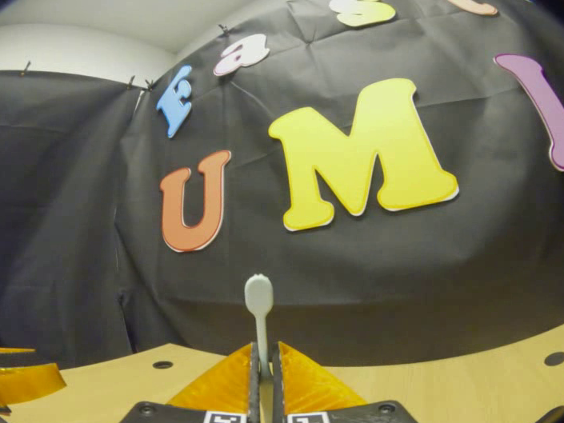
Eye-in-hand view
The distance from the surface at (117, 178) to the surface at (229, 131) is 638 mm.
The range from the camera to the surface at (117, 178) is 962 mm.
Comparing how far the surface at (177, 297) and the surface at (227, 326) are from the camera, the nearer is the surface at (227, 326).
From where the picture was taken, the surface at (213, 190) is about 680 mm away.
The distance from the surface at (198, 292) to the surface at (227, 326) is 131 mm.
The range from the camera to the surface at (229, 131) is 700 mm.
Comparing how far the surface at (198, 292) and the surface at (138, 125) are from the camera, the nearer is the surface at (198, 292).
